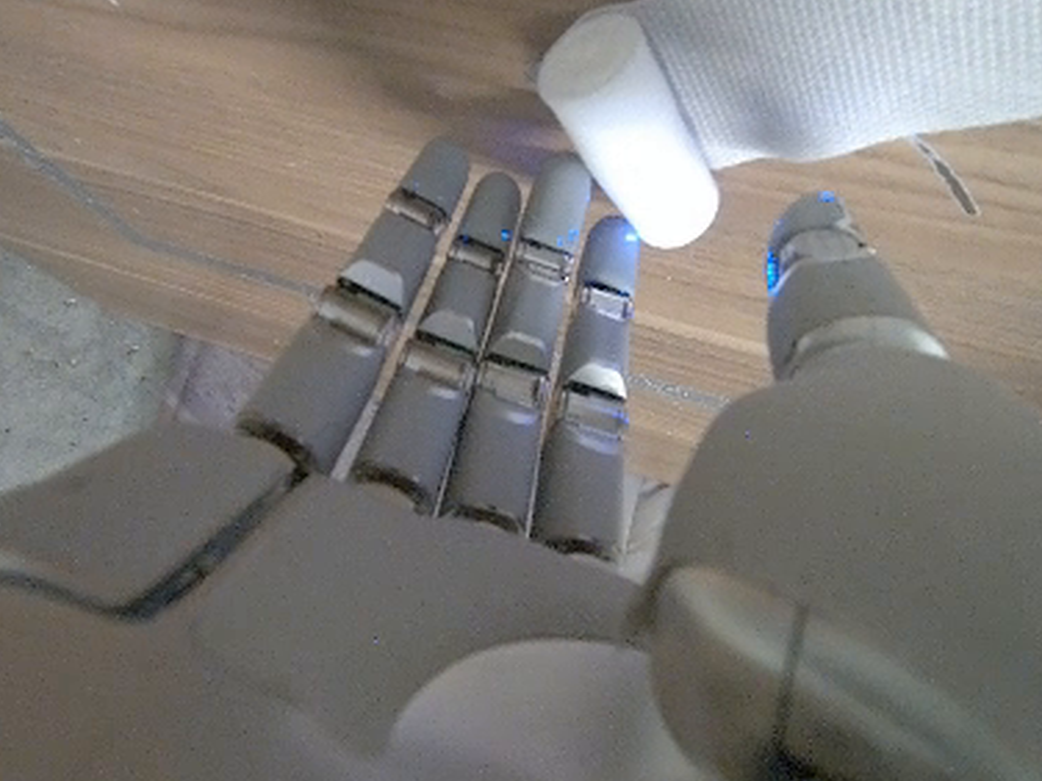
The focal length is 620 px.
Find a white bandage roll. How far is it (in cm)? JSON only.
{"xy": [602, 78], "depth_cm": 12.5}
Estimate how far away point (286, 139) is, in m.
0.220
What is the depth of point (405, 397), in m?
0.109
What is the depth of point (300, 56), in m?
0.176
